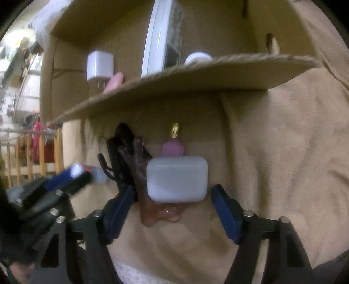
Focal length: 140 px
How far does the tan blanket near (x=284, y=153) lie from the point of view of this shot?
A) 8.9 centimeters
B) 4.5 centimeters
A
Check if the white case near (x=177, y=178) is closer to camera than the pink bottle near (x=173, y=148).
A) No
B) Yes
B
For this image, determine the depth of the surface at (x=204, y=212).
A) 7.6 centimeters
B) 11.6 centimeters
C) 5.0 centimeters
B
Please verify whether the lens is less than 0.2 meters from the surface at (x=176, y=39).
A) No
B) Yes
B
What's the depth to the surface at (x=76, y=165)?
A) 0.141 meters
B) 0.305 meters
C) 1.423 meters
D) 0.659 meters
A
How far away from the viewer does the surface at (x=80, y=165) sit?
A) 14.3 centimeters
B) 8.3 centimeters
A
